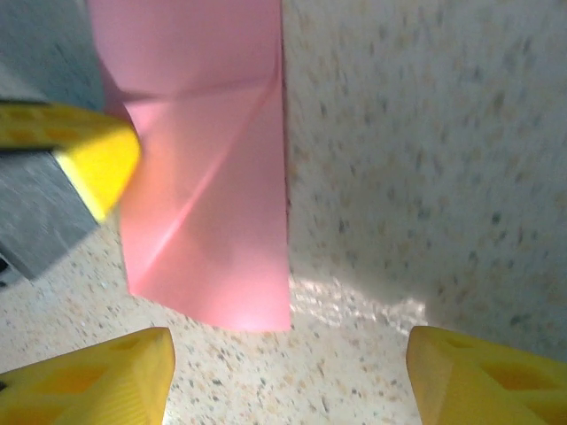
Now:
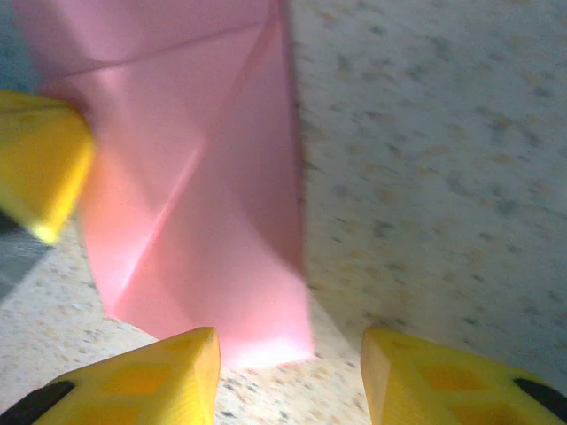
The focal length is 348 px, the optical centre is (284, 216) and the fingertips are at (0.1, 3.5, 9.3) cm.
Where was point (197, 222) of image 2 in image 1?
[211, 217]
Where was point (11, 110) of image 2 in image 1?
[87, 121]
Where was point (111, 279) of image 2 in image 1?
[137, 261]
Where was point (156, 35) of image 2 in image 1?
[192, 78]
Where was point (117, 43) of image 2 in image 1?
[164, 81]
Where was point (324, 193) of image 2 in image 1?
[305, 198]
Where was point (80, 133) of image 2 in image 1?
[132, 143]
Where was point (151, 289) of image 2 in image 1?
[168, 270]
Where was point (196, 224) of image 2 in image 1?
[210, 219]
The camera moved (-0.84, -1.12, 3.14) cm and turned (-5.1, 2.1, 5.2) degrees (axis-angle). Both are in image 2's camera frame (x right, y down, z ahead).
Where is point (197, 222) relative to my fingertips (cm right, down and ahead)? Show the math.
In image 1: (211, 217)
Lens distortion: small
Without the rotation = (211, 217) rotated by (5.1, -2.1, -5.2) degrees = (196, 193)
Parallax in y = 193 - 222 = -29 px
Pixels from centre = 193 - 216 = -23 px
Depth = (focal length * move down - pixels from centre * move ahead) / parallax = (348 * (-1.12) - (-23) * 3.14) / (-29) = (-389.76 - (-72.22)) / (-29) = -317.54 / (-29) = 10.9 cm
Right of the camera = (x - centre x) * depth / focal length = (197 - 284) * 10.9 / 348 = -2.7 cm
Down from the camera = (y - centre y) * depth / focal length = (222 - 216) * 10.9 / 348 = 0.2 cm
From the fingertips = (right, down, depth) - fingertips = (-2.7, 0.2, 10.9) - (0.1, 3.5, 9.3) = (-2.8, -3.3, 1.6) cm
Between the fingers? no
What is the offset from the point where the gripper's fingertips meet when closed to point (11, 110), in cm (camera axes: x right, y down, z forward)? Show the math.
In image 1: (87, 121)
Lens distortion: small
Without the rotation = (87, 121) rotated by (5.1, -2.1, -5.2) degrees = (54, 104)
Parallax in x = 54 - 11 = 43 px
Pixels from centre = 54 - 284 = -230 px
Depth = (focal length * move right - pixels from centre * move ahead) / parallax = (348 * (-0.84) - (-230) * 3.14) / 43 = (-292.32 - (-722.2)) / 43 = 429.88 / 43 = 10.0 cm
Right of the camera ≈ -8.0 cm
Down from the camera ≈ -3.1 cm
From the fingertips = (right, down, depth) - fingertips = (-8.0, -3.1, 10.0) - (0.1, 3.5, 9.3) = (-8.1, -6.6, 0.7) cm
Between the fingers? no
